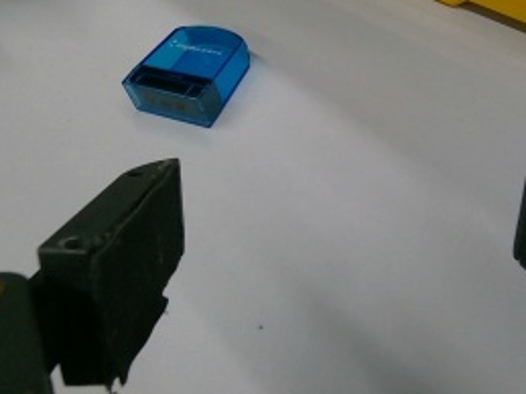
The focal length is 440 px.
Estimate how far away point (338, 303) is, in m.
0.170
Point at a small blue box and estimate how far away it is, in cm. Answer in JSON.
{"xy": [181, 82], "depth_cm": 23.3}
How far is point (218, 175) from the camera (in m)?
0.216
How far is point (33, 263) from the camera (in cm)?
19.9
